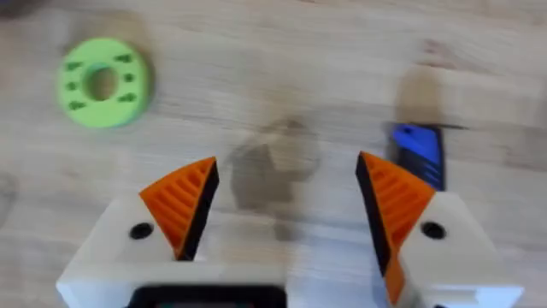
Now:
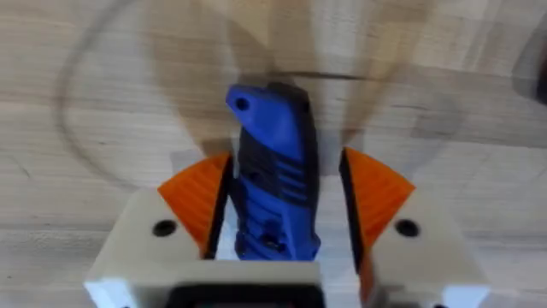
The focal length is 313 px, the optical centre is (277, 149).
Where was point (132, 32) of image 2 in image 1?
[342, 99]
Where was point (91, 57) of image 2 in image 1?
[318, 111]
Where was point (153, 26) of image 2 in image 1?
[353, 97]
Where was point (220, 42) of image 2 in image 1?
[387, 105]
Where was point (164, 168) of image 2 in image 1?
[345, 178]
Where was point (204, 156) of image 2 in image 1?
hidden
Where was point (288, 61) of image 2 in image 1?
[424, 116]
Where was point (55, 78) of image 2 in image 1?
[298, 121]
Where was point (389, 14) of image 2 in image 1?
[482, 93]
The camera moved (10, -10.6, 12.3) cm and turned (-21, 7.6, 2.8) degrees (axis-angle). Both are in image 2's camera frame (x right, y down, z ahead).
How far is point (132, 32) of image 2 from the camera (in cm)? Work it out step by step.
In image 1: (342, 99)
Lens distortion: small
With the camera's turn undone = (342, 99) rotated by (21, -7.6, -2.8) degrees = (299, -33)
Disparity in x = 299 - 132 = 167 px
Pixels from centre = 299 - 277 = 22 px
Depth = (focal length · move right - pixels from centre · move ahead) / disparity = (313 · 10 - 22 · 12.3) / 167 = (3130 - 270.6) / 167 = 2859.4 / 167 = 17.1 cm
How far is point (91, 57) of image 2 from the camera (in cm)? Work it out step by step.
In image 1: (318, 111)
Lens distortion: small
With the camera's turn undone = (318, 111) rotated by (21, -7.6, -2.8) degrees = (273, -17)
Disparity in x = 273 - 91 = 182 px
Pixels from centre = 273 - 277 = -4 px
Depth = (focal length · move right - pixels from centre · move ahead) / disparity = (313 · 10 - (-4) · 12.3) / 182 = (3130 - (-49.2)) / 182 = 3179.2 / 182 = 17.5 cm
